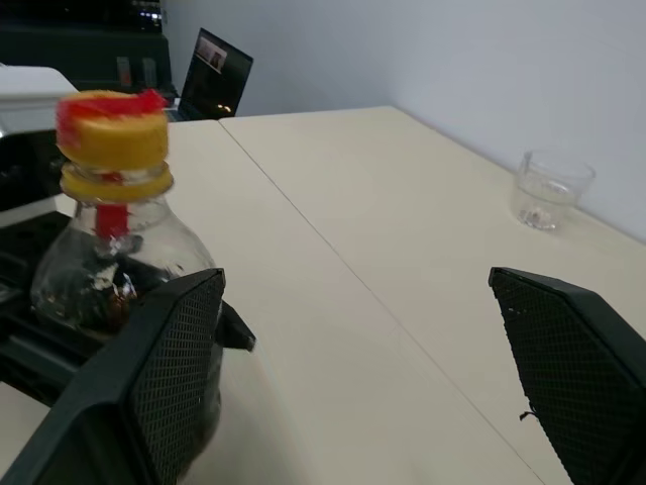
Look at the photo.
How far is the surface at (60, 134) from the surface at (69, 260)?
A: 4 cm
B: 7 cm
A
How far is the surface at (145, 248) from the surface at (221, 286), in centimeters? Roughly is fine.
4 cm
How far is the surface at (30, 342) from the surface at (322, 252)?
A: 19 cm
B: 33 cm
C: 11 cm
B
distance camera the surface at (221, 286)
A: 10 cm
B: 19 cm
A
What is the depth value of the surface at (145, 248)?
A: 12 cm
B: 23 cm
A
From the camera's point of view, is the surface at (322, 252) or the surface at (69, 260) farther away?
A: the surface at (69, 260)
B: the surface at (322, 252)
B
